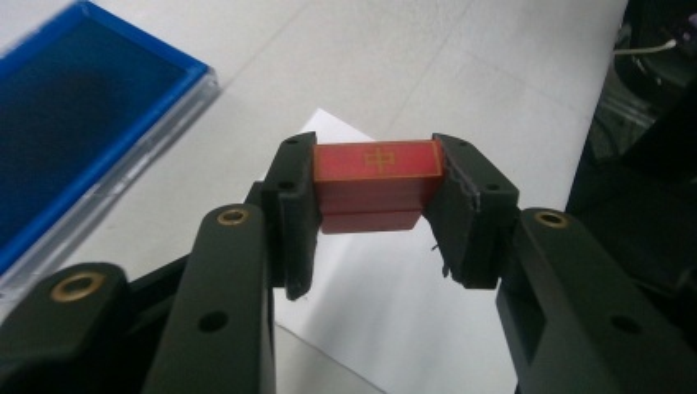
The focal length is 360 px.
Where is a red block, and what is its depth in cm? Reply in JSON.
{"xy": [378, 178], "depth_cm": 8.0}
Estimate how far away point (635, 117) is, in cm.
121.9
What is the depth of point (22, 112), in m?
0.164
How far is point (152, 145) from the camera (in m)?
0.175
